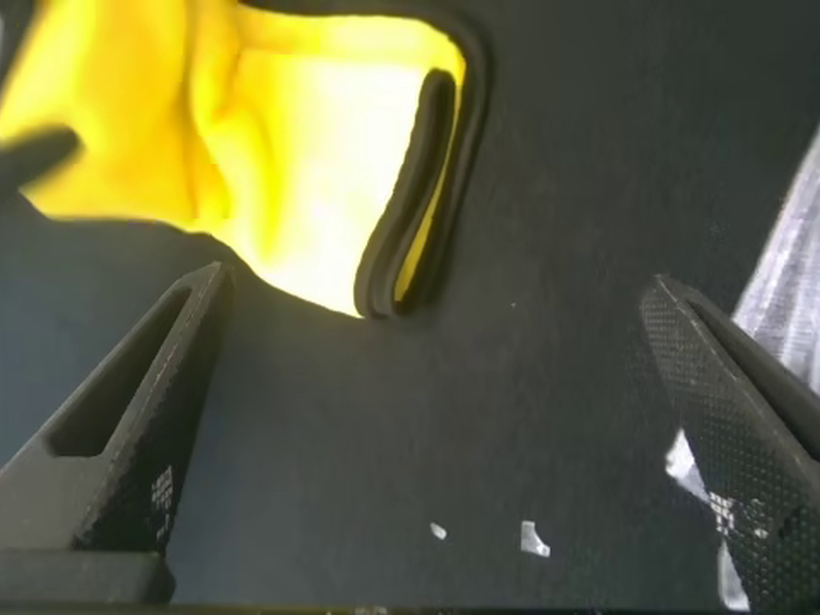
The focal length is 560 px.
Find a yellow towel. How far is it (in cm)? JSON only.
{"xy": [274, 125], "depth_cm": 31.0}
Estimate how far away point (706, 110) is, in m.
0.20
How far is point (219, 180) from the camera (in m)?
0.31
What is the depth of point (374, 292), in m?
0.27
